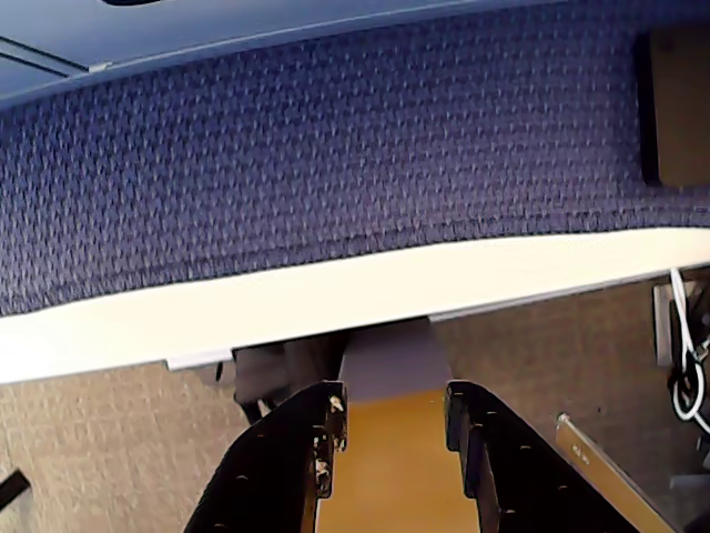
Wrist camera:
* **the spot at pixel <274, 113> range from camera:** 327 mm
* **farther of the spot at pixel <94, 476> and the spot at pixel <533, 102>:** the spot at pixel <94, 476>
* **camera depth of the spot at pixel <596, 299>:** 1156 mm
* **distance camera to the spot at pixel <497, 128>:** 332 mm
